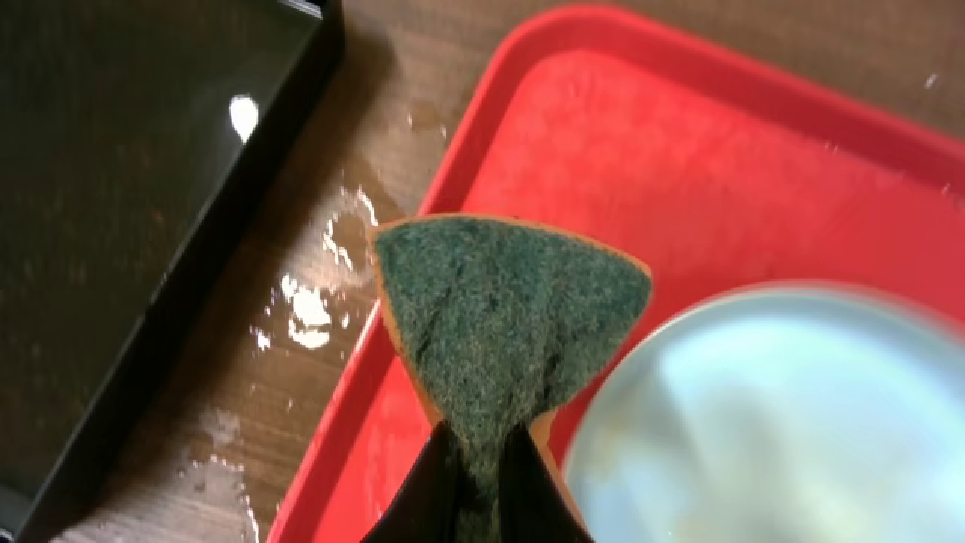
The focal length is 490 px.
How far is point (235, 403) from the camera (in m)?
0.20
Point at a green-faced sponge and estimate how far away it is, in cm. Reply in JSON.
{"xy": [514, 300], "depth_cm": 9.2}
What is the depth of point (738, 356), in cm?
20.1
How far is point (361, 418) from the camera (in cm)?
19.5
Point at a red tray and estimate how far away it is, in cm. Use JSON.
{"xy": [638, 141], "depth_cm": 22.2}
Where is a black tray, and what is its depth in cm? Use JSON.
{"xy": [136, 181], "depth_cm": 21.2}
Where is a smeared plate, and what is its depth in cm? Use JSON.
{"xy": [772, 430], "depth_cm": 19.9}
